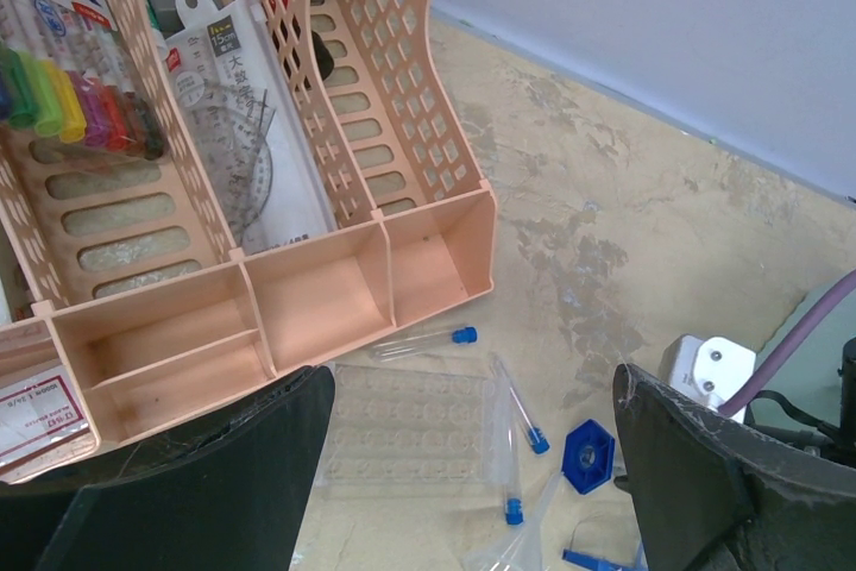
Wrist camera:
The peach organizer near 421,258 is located 26.5 centimetres from the end effector's fingertips.
